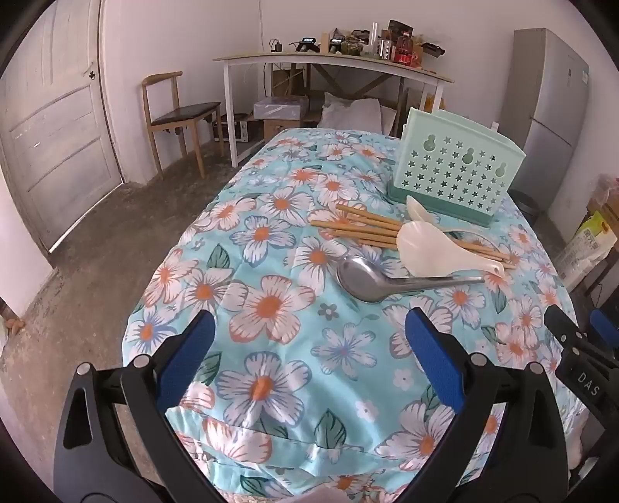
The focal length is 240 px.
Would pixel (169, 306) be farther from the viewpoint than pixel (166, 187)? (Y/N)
N
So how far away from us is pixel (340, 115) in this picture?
About 134.7 centimeters from the camera.
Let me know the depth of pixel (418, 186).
The depth is 30.6 centimeters.
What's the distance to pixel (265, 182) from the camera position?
Around 32.7 centimeters.
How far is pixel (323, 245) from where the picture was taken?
It's roughly 24.0 centimeters from the lens.
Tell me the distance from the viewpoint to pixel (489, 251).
It's roughly 24.6 centimeters from the lens.
